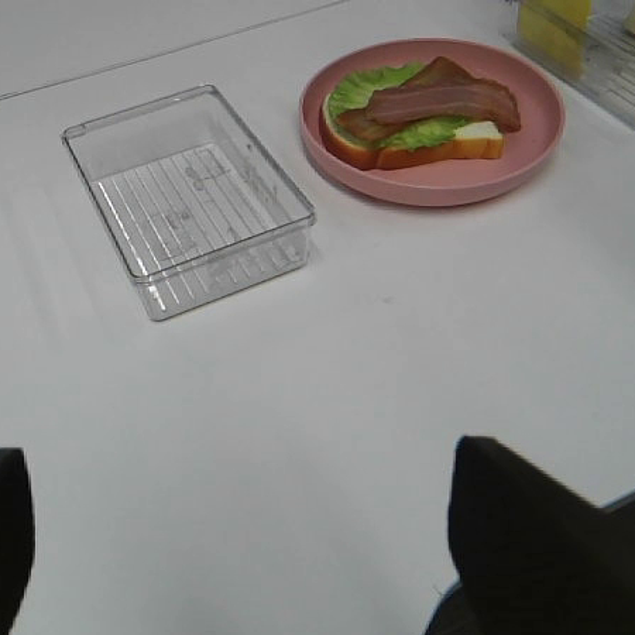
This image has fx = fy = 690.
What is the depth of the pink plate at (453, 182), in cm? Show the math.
Actual size ≈ 20.4 cm
Opposite edges: (301, 122), (563, 122)
Size in the image = 563 − 301 = 262 px
Depth = focal length × actual size ÷ size in the image = 690 × 20.4 ÷ 262 = 53.7 cm
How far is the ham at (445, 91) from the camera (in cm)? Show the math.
Actual size ≈ 10.5 cm
Opposite edges: (382, 89), (512, 95)
Size in the image = √((512 − 382)² + (95 − 89)²) = 130 px
Depth = focal length × actual size ÷ size in the image = 690 × 10.5 ÷ 130 = 55.7 cm
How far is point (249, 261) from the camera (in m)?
0.479
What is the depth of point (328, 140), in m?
0.570
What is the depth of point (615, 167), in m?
0.548
